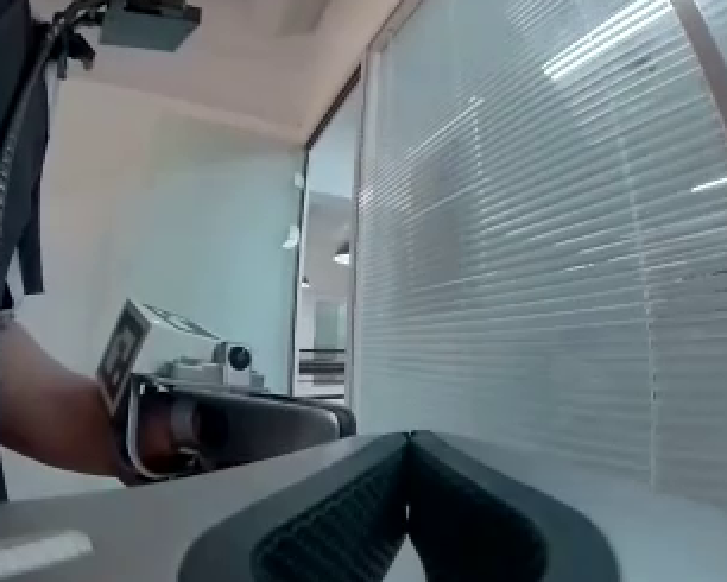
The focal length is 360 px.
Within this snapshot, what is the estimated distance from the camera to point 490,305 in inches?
26.43

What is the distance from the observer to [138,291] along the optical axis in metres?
1.817

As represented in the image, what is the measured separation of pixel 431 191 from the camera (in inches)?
35.16

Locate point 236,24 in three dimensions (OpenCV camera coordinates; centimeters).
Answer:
(-104.4, -200.6, 231.1)

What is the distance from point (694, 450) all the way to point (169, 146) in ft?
8.186

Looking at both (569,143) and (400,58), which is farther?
(400,58)

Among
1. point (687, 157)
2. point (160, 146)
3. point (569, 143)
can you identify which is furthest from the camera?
point (160, 146)

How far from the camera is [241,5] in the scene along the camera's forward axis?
216.9 centimetres

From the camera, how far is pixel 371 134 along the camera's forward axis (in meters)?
1.269

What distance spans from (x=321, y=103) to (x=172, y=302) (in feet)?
4.590

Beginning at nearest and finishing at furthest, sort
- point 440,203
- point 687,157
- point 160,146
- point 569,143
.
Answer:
point 687,157 < point 569,143 < point 440,203 < point 160,146

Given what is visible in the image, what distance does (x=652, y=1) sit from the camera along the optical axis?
13.40 inches

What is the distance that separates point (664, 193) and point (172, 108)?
2487 mm

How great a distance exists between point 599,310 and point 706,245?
178 millimetres

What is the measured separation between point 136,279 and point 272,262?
74.9 centimetres

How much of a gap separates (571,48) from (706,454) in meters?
0.685

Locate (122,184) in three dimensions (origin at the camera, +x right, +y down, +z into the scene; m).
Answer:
(-1.387, -0.575, 1.836)

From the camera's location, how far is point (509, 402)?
603 mm

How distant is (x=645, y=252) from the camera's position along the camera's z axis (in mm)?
394

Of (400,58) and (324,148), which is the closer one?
(400,58)

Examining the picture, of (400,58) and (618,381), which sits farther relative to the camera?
(400,58)

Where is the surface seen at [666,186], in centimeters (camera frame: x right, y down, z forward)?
(39.9, -13.5, 36.2)

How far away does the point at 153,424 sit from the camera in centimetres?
18.3
